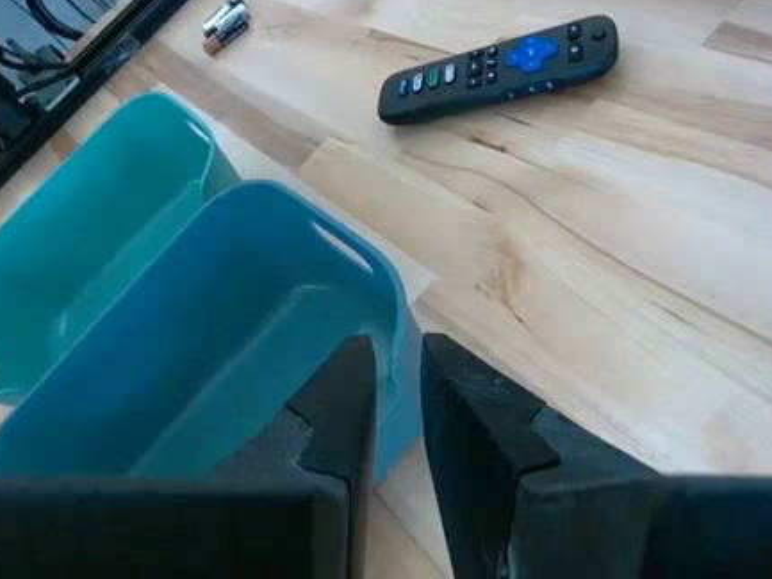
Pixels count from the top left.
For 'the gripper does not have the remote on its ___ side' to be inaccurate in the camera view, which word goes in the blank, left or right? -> Right.
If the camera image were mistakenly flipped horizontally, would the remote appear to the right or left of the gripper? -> Left.
